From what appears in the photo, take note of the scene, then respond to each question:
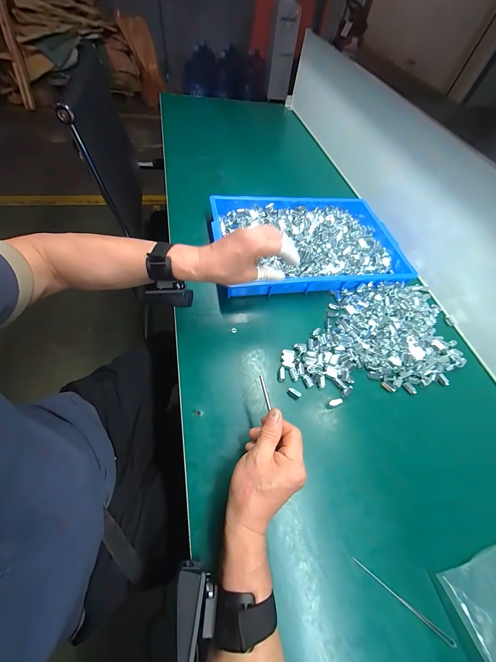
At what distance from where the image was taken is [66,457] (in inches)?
13.07

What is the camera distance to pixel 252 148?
2.889ft

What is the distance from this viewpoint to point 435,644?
266 mm

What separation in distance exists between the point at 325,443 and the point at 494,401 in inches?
13.54

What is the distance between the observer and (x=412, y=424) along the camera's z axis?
1.286 ft

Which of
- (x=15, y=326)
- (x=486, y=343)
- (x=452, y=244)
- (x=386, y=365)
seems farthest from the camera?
(x=15, y=326)

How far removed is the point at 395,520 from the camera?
12.66 inches

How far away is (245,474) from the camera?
27.1cm

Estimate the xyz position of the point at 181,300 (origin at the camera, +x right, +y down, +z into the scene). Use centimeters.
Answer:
(-10.4, -4.7, 37.6)

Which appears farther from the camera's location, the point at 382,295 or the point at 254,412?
the point at 382,295

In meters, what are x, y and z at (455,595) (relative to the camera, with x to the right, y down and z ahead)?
(0.232, 0.295, 0.269)

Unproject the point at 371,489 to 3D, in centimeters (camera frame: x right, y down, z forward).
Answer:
(17.3, 22.2, 33.7)

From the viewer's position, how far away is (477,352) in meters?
0.49

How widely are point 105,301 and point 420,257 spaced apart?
1242 millimetres

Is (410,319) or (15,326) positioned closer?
(410,319)

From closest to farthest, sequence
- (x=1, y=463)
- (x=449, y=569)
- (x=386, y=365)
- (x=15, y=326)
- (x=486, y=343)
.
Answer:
(x=1, y=463)
(x=449, y=569)
(x=386, y=365)
(x=486, y=343)
(x=15, y=326)

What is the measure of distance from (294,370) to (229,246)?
0.23 metres

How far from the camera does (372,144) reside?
0.70 meters

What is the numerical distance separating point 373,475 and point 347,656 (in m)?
0.18

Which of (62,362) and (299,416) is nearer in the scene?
(299,416)

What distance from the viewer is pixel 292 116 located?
105.3cm

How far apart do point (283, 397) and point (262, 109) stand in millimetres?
1218

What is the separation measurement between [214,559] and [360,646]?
180mm
